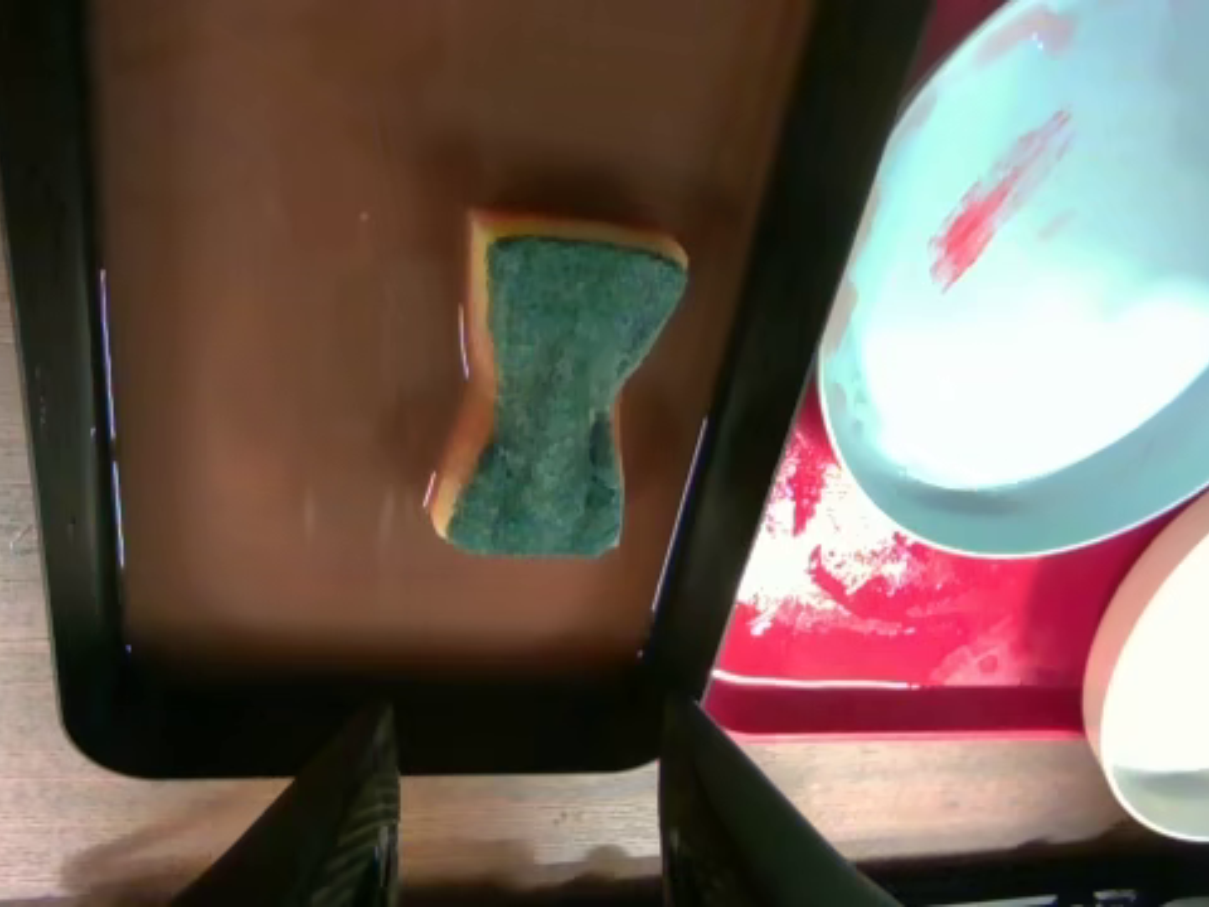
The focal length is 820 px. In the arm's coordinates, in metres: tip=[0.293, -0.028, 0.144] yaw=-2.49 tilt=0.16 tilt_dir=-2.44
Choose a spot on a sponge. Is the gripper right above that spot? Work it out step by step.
Sponge: pixel (560, 381)
Spot straight below the gripper: (452, 343)
Gap right in the image ≈ 0.027 m
Gap up in the image ≈ -0.003 m
Image right, in the arm's axes = (cos(yaw), sin(yaw)) = (cos(-2.49), sin(-2.49)) = (-0.795, -0.606)
Image up, in the arm's axes = (-sin(yaw), cos(yaw)) = (0.606, -0.795)
Move = gap right × image right + gap up × image up = 0.027 × (-0.795, -0.606) + (-0.003) × (0.606, -0.795) = (-0.023, -0.014) m
Goal = tip + move = (0.293, -0.028) + (-0.023, -0.014) = (0.270, -0.042) m
Length of the move = √((-0.023)² + (-0.014)²) = 0.027 m
Lined up (within 0.02 m)? 0.027 ≥ 0.02, so no
